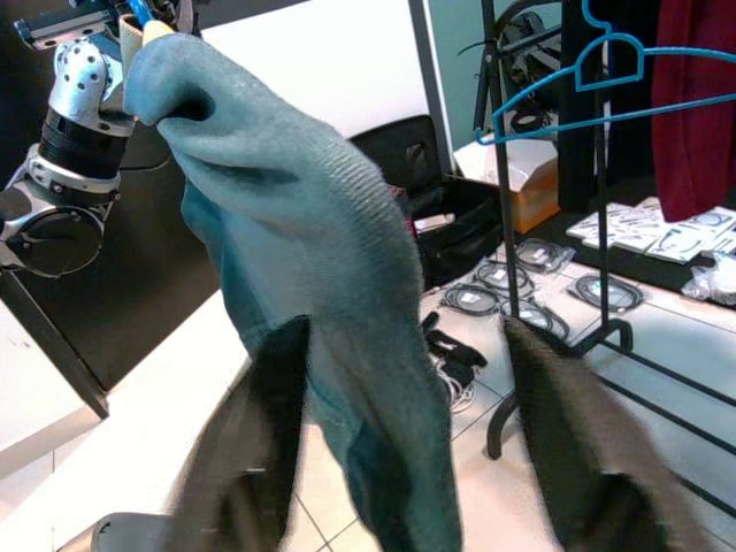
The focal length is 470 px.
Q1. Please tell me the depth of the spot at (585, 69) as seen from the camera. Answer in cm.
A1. 57.5

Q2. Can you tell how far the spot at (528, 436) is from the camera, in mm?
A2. 91

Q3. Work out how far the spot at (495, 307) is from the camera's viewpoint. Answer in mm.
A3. 1286

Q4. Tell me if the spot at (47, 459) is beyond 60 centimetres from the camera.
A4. Yes

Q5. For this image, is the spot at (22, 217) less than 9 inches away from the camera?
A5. No

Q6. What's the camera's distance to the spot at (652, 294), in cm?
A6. 121.1

